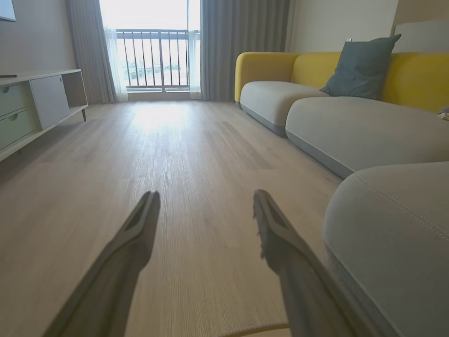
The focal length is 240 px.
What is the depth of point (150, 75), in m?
3.46
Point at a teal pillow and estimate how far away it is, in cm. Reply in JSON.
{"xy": [357, 81], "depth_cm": 159.9}
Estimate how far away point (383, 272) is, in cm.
49.7
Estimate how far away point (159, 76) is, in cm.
349.3
